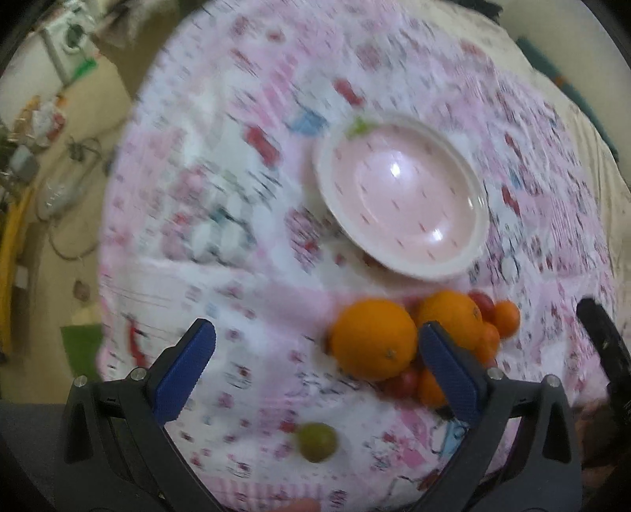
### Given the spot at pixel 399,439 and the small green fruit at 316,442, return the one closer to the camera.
The small green fruit at 316,442

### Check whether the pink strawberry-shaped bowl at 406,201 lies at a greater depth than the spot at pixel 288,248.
Yes

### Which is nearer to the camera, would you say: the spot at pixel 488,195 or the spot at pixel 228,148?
The spot at pixel 228,148

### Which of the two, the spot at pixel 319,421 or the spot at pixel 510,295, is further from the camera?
The spot at pixel 510,295

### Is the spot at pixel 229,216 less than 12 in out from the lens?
Yes

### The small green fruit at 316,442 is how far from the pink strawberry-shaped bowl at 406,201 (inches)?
~9.2 in

